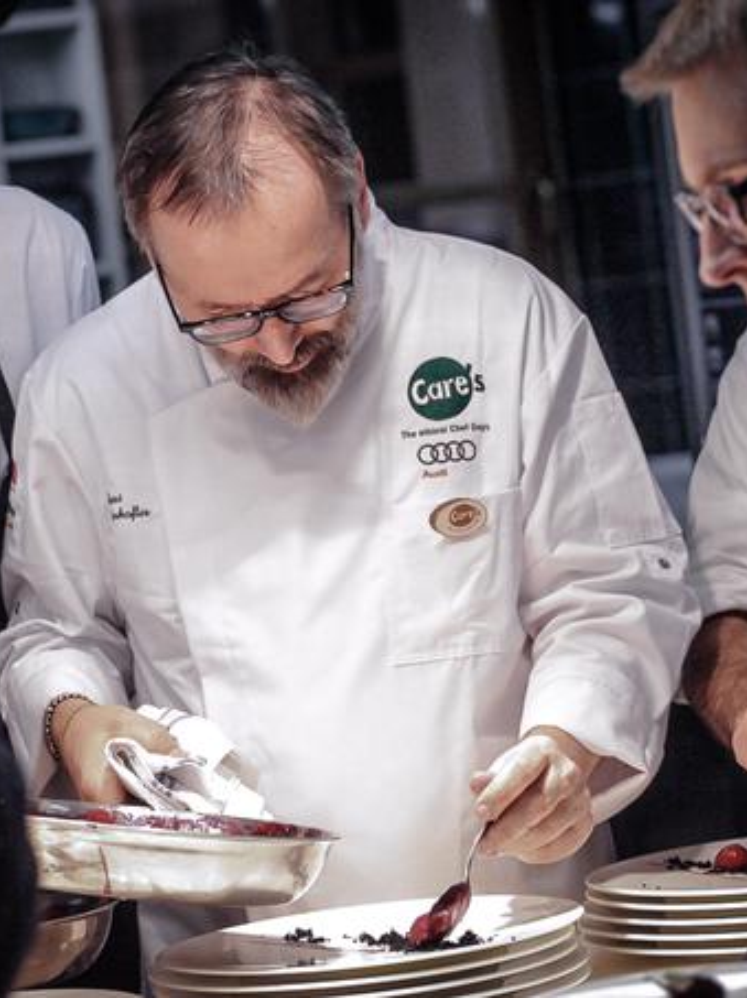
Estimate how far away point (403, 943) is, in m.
1.987
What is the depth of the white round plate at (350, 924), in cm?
201.8
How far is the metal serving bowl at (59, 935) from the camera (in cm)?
197.3
